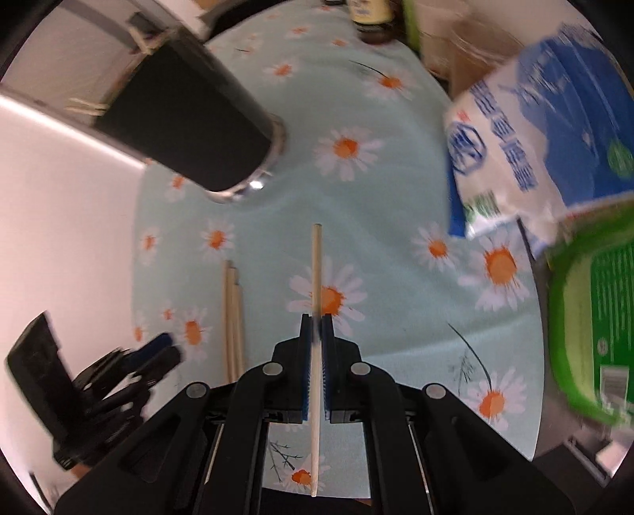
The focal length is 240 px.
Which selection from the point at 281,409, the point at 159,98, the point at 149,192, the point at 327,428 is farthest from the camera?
the point at 149,192

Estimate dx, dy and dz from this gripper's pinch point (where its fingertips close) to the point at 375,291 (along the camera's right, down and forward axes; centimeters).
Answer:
(4.4, -1.6, 4.5)

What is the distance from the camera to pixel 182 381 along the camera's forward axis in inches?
9.12

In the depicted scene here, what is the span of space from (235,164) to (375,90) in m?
0.161

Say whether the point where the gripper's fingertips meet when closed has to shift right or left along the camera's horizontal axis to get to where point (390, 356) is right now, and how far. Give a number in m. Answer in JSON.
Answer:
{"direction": "right", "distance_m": 0.054}

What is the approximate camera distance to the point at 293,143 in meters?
0.223

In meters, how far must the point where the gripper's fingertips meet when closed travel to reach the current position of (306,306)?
0.063

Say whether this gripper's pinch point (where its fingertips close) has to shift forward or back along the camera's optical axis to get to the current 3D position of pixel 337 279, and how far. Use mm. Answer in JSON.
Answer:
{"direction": "forward", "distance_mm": 57}

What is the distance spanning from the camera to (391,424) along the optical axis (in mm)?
54

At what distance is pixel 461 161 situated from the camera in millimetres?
141

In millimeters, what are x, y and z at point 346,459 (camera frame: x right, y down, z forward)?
(27, 168, 156)

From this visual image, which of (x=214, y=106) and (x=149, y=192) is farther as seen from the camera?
(x=149, y=192)

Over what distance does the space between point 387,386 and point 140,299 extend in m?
0.350

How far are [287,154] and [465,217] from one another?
172 mm

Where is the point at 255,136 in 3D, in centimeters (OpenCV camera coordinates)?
(-5.3, -11.5, 19.5)

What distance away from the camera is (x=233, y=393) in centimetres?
6.5

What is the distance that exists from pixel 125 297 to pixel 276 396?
158.5 cm

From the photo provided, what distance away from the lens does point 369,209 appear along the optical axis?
185 millimetres

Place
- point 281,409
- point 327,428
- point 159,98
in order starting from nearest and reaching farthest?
point 281,409, point 159,98, point 327,428

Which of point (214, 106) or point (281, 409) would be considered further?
point (214, 106)

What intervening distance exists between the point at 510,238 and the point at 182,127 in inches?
10.16

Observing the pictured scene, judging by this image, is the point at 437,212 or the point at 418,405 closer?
the point at 418,405

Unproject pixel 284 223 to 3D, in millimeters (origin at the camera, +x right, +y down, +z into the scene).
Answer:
(-27, -35, 211)

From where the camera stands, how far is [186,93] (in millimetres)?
120

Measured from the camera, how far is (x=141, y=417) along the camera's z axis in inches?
4.52

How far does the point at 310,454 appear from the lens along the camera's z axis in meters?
0.167

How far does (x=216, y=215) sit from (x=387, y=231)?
0.581ft
